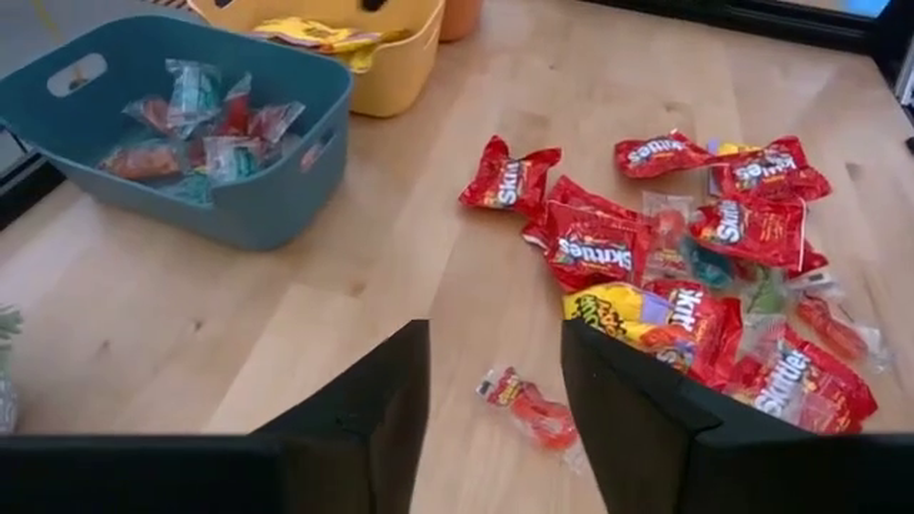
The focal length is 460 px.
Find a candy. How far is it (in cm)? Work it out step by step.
Position in the image: (649, 157)
Edge pixels: (615, 163), (699, 146)
Apparent size = sqrt((699 - 615)**2 + (163 - 146)**2) = 86 px
Actual size ~ 7.3 cm
Depth = focal length * actual size / apparent size = 460 * 7.3 / 86 = 39.0 cm
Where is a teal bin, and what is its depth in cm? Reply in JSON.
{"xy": [259, 213], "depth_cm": 28.2}
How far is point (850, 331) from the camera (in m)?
0.31
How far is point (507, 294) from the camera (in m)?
0.32
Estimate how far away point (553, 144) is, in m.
0.42
